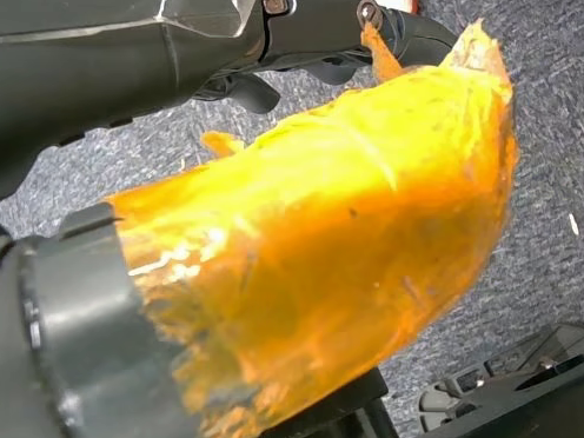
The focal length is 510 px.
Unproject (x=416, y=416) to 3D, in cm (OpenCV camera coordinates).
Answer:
(14.4, 22.7, 58.4)

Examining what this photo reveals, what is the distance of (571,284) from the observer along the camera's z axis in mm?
503

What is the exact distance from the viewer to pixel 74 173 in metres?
0.957

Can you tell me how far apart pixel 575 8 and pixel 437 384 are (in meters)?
0.442

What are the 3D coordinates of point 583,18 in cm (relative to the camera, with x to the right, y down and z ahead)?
(31.2, -21.5, 50.9)

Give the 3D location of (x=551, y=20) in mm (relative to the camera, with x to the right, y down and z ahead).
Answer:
(286, -219, 527)

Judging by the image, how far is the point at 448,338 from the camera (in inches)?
22.42

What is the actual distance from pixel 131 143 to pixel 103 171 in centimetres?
8.2

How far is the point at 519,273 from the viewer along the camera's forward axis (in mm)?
531

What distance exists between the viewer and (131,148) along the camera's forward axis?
2.878 feet

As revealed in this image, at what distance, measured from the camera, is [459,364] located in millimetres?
562

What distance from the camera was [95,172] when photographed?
924 mm

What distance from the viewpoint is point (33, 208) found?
3.340 ft

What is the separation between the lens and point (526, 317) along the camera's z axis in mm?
525
